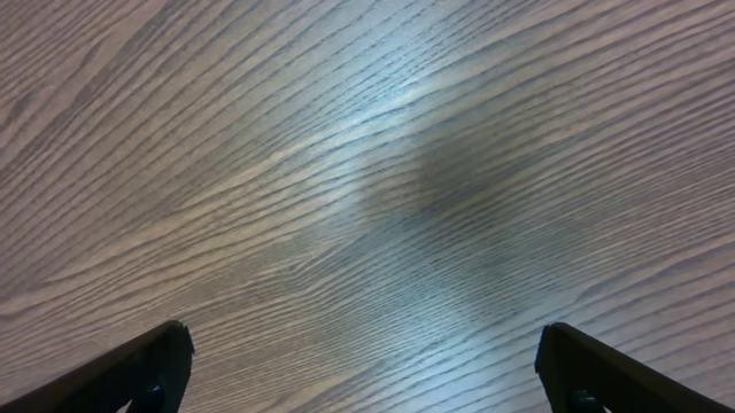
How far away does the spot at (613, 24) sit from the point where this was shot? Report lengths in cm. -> Approx. 20.1 cm
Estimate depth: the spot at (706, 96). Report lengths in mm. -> Approx. 202 mm
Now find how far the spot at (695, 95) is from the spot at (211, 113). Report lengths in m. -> Approx. 0.285 m
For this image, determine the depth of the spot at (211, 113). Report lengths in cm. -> Approx. 24.5 cm
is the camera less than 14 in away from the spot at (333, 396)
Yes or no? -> Yes
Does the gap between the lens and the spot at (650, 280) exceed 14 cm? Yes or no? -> Yes
